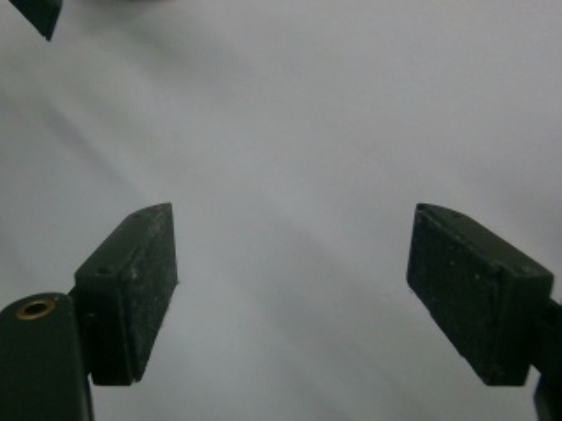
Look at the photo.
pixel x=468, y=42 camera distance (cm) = 24.4
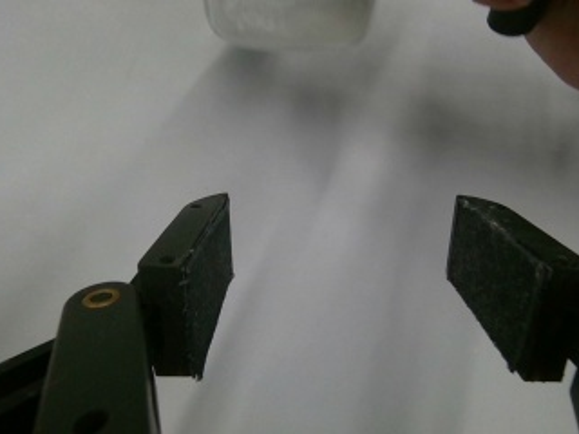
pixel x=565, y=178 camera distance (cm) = 25.2
